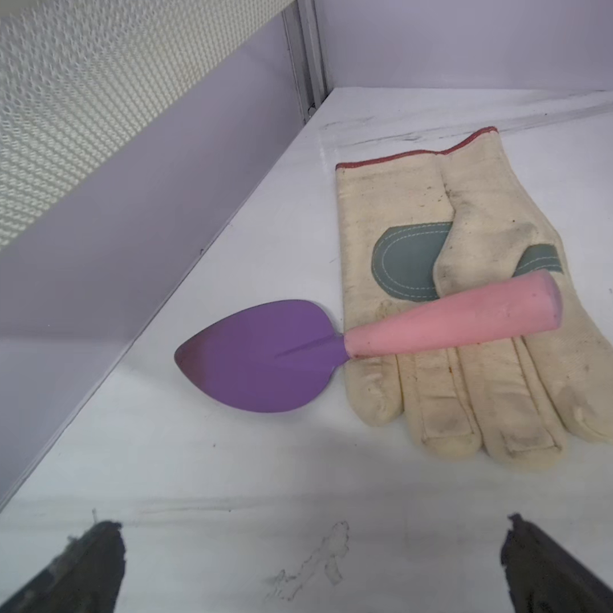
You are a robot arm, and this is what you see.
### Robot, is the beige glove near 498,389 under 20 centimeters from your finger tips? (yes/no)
Yes

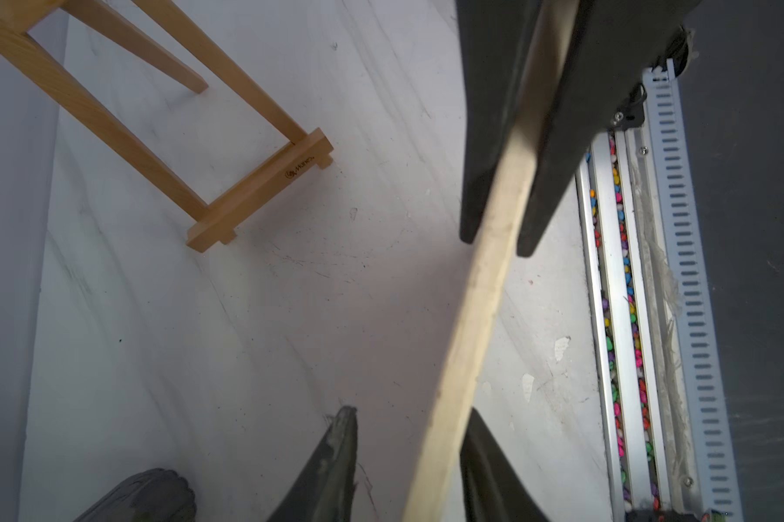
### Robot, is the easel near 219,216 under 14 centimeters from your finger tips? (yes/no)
No

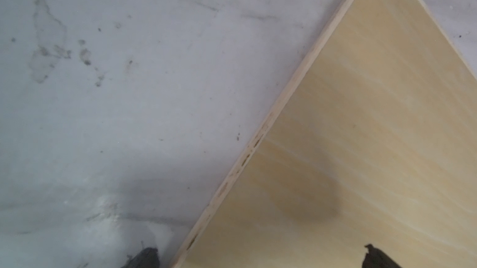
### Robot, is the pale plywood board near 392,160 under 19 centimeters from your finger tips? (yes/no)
Yes

